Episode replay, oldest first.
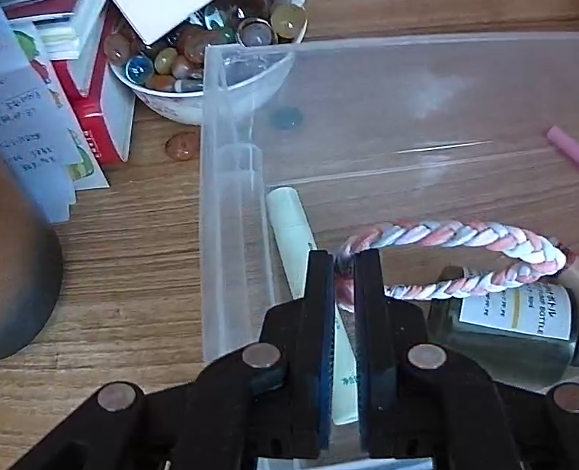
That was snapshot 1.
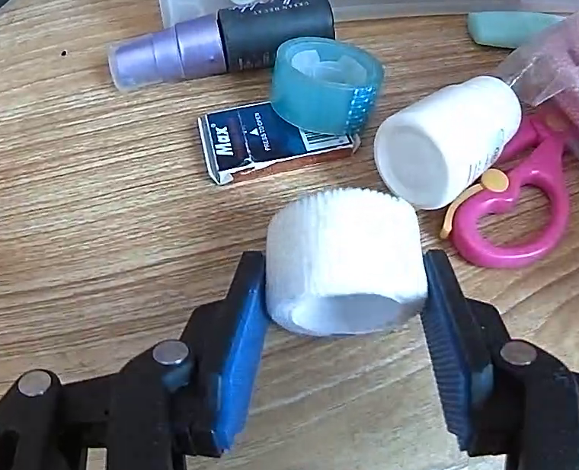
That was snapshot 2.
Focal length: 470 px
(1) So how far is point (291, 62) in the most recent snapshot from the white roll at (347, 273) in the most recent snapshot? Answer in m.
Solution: 0.087
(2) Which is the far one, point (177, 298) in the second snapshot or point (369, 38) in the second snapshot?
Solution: point (369, 38) in the second snapshot
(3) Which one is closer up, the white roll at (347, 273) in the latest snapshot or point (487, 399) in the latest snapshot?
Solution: point (487, 399) in the latest snapshot
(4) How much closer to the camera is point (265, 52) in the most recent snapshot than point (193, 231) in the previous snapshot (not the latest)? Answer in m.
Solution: 0.063
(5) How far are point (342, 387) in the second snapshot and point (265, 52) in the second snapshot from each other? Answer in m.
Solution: 0.118
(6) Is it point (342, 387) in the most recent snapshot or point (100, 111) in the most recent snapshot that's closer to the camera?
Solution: point (342, 387) in the most recent snapshot
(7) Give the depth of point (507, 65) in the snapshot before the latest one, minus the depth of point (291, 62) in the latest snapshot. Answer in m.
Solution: 0.039
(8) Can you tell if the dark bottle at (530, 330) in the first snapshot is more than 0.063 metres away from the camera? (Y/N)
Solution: Y.
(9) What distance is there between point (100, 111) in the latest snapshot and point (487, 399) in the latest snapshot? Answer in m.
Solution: 0.161
